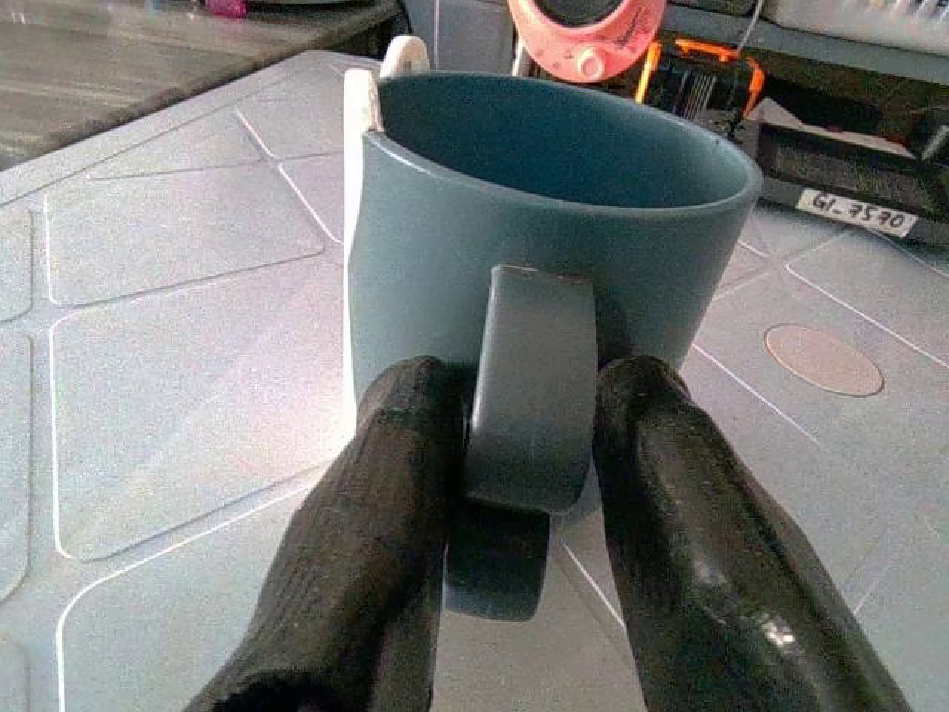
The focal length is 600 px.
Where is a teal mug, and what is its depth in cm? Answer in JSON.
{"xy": [541, 229], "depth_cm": 8.5}
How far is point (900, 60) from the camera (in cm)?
48.7
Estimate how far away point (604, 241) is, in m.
0.087
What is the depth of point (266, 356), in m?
0.188
